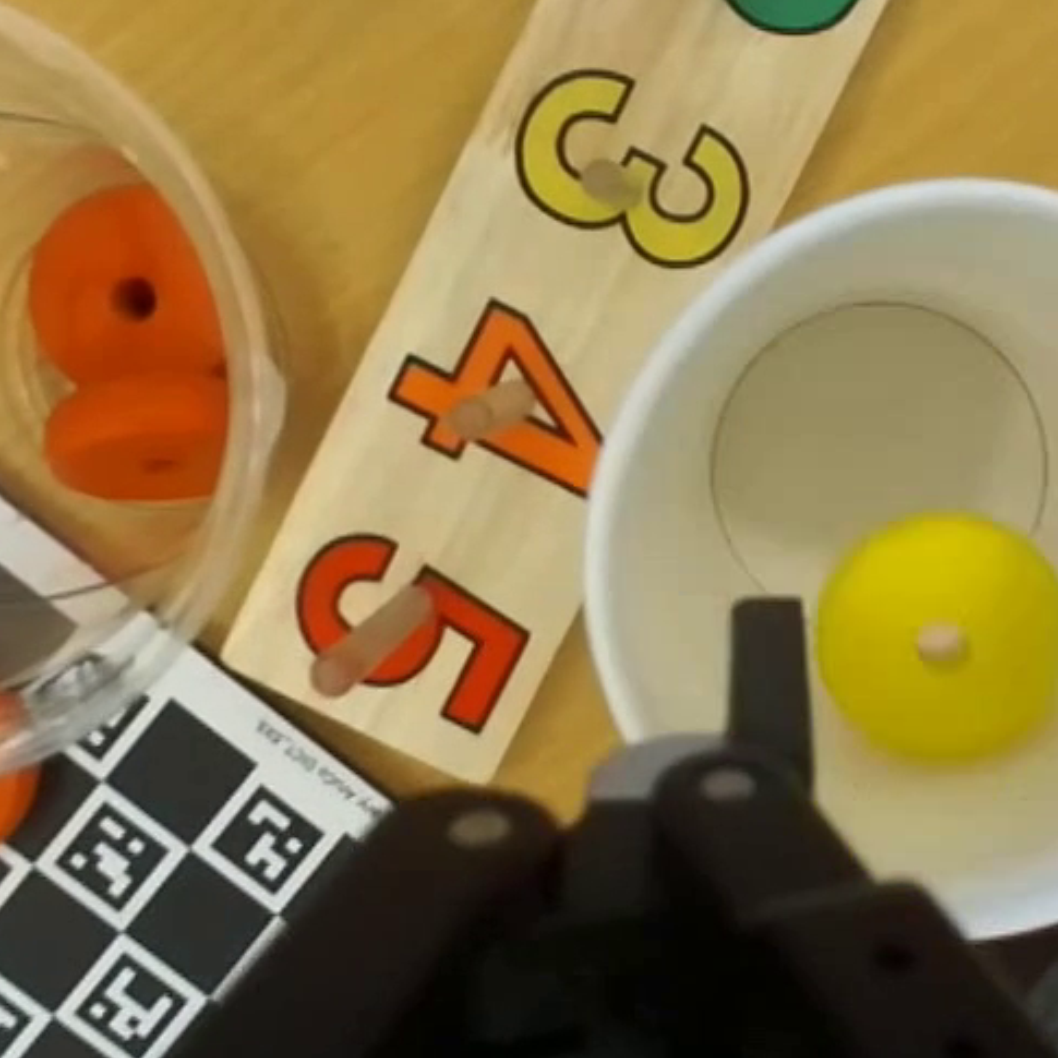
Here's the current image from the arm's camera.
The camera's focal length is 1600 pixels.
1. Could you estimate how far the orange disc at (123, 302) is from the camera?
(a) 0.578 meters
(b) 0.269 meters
(b)
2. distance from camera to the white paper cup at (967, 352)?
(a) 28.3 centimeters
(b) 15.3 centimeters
(a)
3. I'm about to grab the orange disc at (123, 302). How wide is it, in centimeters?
3.0 centimeters
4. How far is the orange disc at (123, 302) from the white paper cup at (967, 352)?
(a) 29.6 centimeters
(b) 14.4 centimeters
(b)
